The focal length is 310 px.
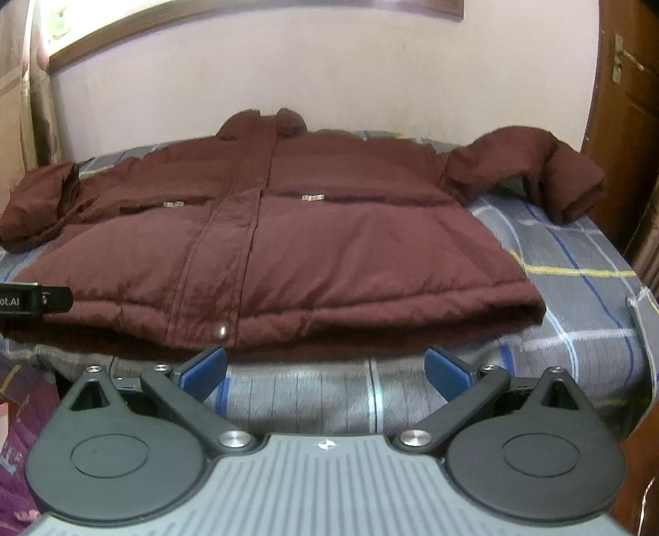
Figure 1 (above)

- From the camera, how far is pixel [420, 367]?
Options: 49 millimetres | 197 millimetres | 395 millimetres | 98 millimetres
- 197 millimetres
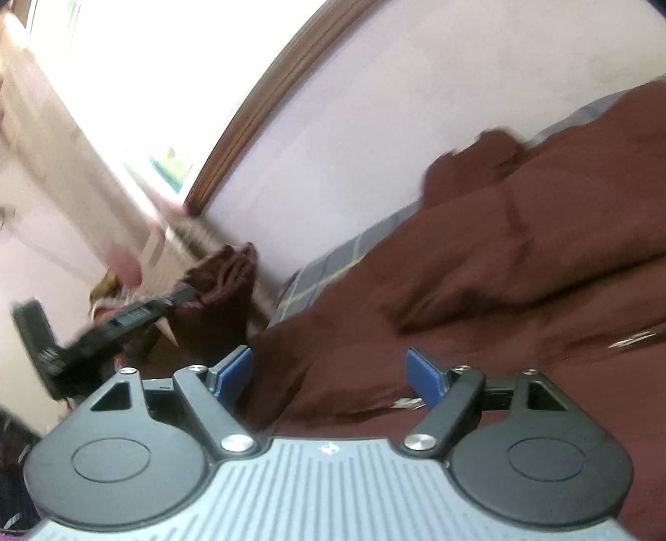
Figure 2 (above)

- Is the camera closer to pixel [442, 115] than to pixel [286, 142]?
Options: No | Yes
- Yes
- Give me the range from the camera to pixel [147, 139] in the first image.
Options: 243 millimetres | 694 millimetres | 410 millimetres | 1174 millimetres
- 694 millimetres
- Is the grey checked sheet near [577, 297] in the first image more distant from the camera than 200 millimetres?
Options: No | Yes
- Yes
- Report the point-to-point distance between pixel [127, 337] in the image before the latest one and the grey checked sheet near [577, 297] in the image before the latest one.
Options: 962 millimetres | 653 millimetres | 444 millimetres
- 444 millimetres
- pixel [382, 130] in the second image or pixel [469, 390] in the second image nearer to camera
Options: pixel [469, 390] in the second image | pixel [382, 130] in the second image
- pixel [469, 390] in the second image
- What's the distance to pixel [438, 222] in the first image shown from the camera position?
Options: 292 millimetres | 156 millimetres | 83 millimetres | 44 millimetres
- 292 millimetres
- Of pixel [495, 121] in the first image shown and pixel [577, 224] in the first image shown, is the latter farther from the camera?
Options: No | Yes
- No
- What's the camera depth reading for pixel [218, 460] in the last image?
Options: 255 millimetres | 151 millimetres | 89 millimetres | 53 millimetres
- 53 millimetres
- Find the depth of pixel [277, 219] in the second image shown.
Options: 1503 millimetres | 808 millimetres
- 808 millimetres
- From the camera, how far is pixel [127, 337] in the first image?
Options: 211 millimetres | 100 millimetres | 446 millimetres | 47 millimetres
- 211 millimetres
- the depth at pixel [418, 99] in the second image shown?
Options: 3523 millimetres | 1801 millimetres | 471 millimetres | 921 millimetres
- 471 millimetres
